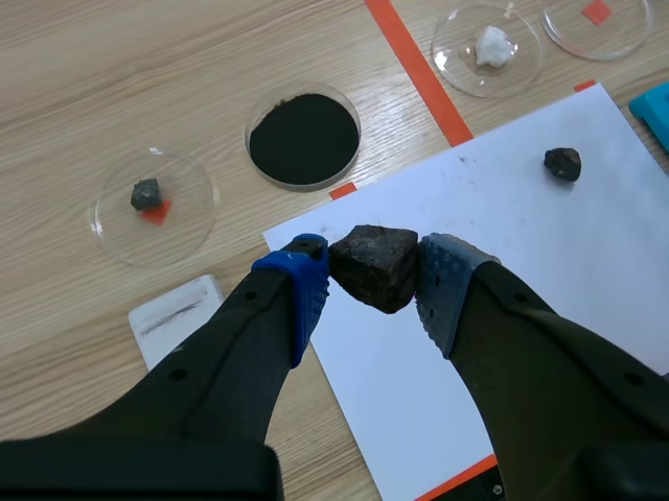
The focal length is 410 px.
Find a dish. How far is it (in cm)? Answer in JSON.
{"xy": [254, 118], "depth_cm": 32.4}
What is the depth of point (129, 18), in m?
0.351
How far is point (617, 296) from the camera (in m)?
0.290
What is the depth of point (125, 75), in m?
0.336
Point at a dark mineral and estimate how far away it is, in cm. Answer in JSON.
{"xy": [373, 261], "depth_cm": 13.5}
